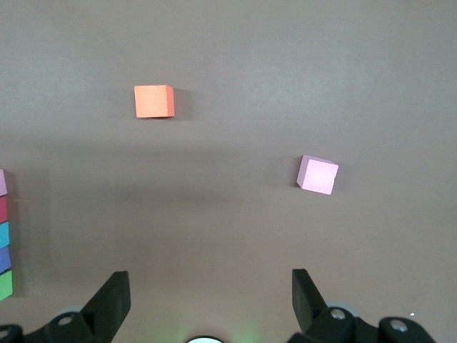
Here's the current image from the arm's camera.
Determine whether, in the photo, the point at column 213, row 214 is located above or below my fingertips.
above
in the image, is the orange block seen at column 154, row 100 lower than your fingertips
no
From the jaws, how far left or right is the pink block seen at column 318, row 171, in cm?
18.7 cm right
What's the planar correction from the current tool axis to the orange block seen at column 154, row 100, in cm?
13.1 cm left and 15.5 cm up
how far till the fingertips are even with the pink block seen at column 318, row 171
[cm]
38.2 cm
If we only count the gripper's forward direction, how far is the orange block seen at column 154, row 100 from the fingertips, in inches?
15.2 in
